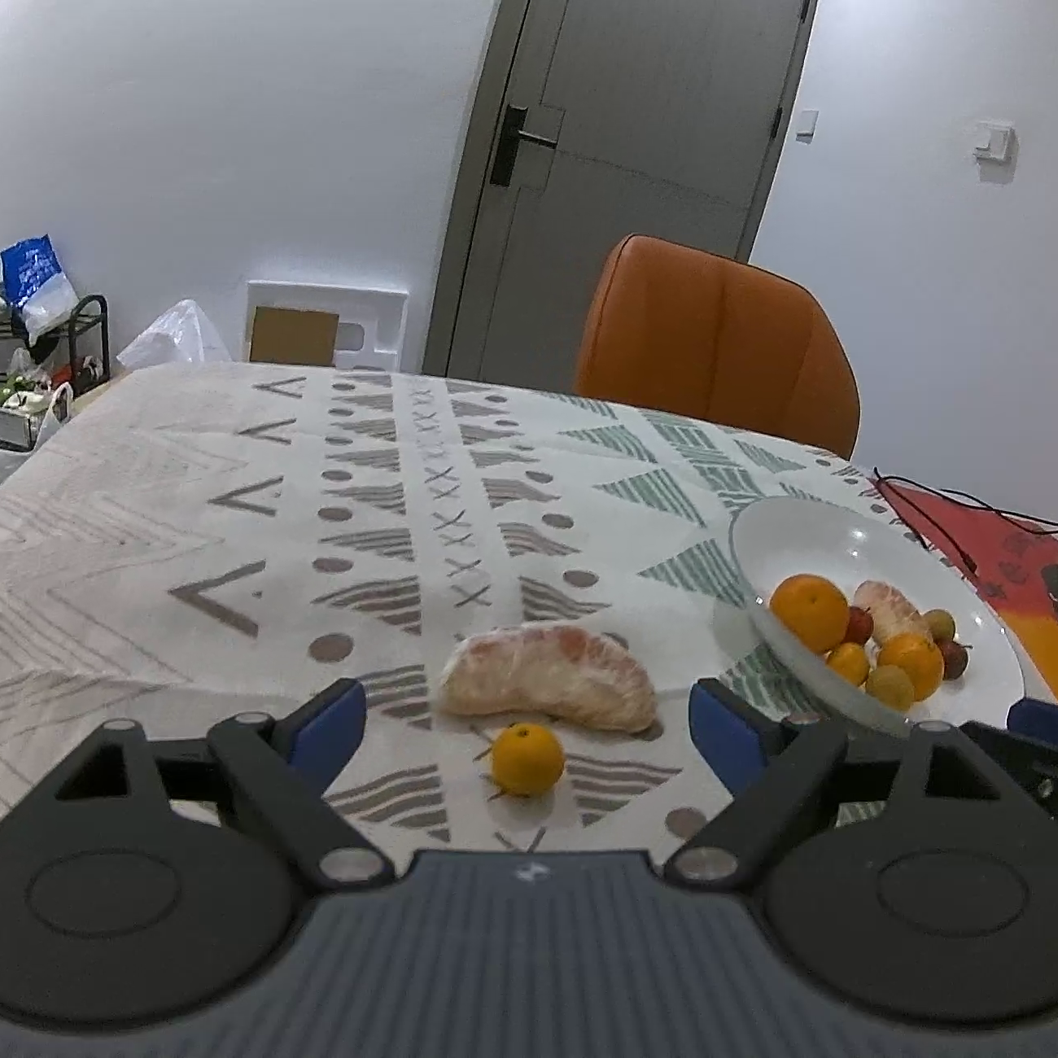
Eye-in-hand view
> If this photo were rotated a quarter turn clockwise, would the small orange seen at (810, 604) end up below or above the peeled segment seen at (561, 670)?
below
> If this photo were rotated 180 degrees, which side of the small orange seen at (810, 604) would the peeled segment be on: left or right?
right
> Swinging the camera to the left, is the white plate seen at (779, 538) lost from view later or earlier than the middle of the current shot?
earlier
